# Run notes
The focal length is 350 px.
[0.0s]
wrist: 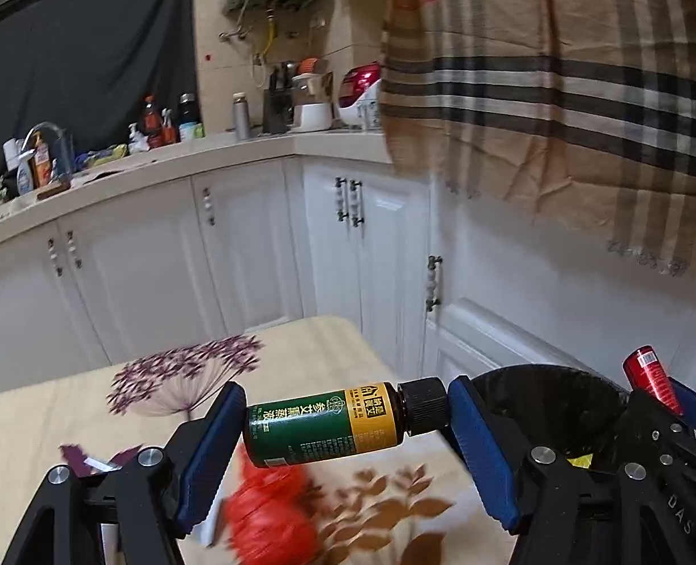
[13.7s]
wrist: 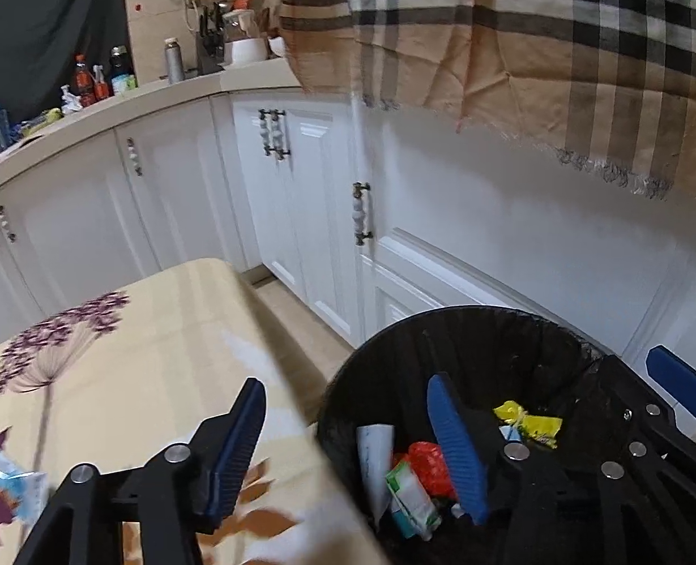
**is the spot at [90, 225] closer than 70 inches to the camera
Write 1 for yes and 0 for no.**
1

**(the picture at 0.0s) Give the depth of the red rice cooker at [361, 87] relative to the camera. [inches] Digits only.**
37.9

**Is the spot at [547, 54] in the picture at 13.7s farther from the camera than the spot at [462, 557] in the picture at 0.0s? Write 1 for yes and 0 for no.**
1

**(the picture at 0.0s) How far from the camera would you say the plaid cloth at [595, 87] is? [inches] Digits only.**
10.1

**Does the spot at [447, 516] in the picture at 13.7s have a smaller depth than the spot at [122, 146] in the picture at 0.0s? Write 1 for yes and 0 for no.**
1

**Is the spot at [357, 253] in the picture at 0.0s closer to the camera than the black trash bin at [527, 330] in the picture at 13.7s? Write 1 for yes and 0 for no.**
0

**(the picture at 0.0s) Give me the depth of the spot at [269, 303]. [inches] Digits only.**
47.7

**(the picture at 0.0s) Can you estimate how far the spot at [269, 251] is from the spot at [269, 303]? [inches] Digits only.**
7.7

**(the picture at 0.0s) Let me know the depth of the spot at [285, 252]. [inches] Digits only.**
45.8

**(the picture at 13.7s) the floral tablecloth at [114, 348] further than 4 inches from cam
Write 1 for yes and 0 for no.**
1

